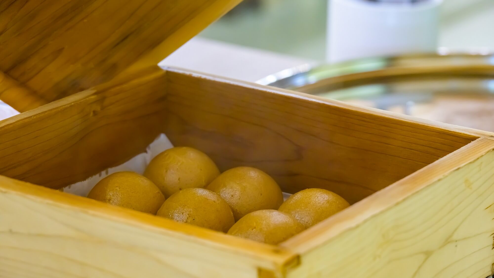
Q: What distance is the white paper liner at pixel x=129, y=165 from the camera at in millimetres? Just the number.
A: 678
Q: Please tell me how long the golden brown bun at pixel x=247, y=190 is. Measure in millimetres. Just the number.
A: 56
Q: Give me the range from the camera to the golden brown bun at pixel x=247, y=190. Measure in millimetres. Just the number.
A: 606
Q: How far does the golden brown bun at pixel x=247, y=190 sit from the white paper liner at pixel x=129, y=165 in millimetres? Just the number.
A: 125
